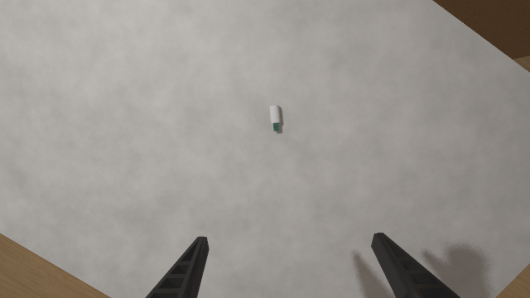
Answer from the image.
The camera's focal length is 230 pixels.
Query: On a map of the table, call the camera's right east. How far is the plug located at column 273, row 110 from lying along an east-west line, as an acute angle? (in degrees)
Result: 84 degrees
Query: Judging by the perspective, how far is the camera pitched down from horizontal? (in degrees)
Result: 80 degrees
